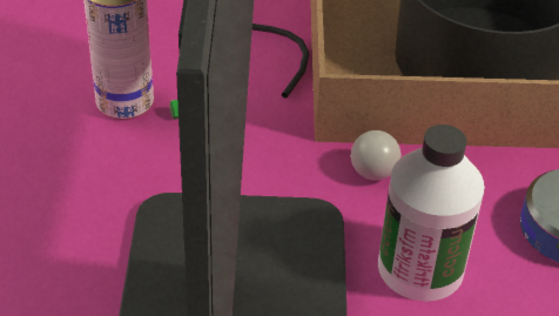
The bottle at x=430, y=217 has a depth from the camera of 72.5 cm.
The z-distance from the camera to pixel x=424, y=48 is 92.9 cm.
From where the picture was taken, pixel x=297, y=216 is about 83.5 cm away.
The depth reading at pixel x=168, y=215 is 83.1 cm.
